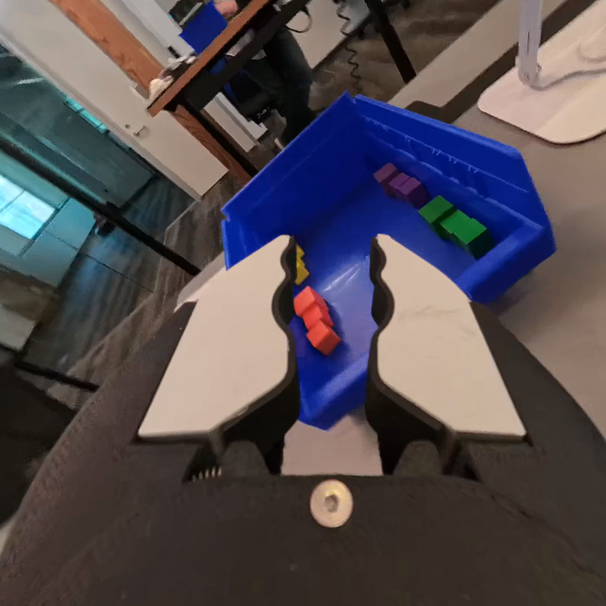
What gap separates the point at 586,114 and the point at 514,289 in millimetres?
179

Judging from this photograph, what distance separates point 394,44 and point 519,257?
2014mm

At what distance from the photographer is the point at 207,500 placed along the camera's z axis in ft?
0.177

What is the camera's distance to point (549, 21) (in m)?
0.353

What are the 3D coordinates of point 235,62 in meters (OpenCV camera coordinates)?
(-0.270, -0.998, 1.341)

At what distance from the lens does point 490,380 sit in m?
0.070

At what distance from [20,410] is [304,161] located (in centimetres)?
86.3

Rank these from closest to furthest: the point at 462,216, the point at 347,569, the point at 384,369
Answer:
1. the point at 347,569
2. the point at 384,369
3. the point at 462,216

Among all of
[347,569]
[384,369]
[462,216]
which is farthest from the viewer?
[462,216]

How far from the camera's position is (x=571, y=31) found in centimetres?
31.4

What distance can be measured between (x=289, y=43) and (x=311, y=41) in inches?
91.87

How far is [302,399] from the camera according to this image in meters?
0.254

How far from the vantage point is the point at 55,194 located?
516.6 cm

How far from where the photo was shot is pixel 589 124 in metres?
0.251

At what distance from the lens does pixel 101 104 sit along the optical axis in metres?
3.314

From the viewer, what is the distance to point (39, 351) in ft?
15.766

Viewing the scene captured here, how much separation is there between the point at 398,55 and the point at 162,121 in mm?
2722

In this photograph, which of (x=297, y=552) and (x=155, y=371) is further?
(x=155, y=371)

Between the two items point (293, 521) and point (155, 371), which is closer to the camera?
point (293, 521)

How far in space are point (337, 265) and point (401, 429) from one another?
1.065 ft

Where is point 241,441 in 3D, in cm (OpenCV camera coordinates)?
(-1.1, 2.6, 7.1)

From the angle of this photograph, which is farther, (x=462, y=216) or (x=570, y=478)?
(x=462, y=216)

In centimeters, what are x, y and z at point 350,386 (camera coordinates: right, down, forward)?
(3.4, 5.5, 23.4)
